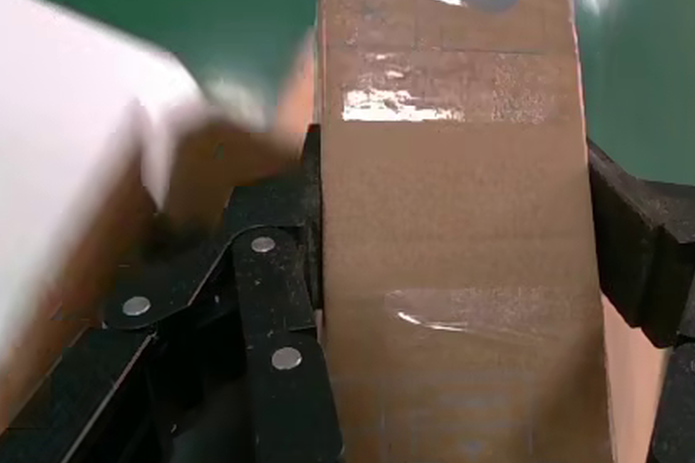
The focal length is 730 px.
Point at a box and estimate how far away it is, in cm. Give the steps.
Position in the image: (464, 317)
Endpoints: (323, 144), (584, 126)
Size in pixels = sqrt((584 - 323)**2 + (144 - 126)**2) = 262 px
True size ~ 5.1 cm
Depth = focal length * true size / size in pixels = 730 * 5.1 / 262 = 14.2 cm
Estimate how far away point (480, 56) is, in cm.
14.3
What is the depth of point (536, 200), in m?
0.139
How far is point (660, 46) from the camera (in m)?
0.603
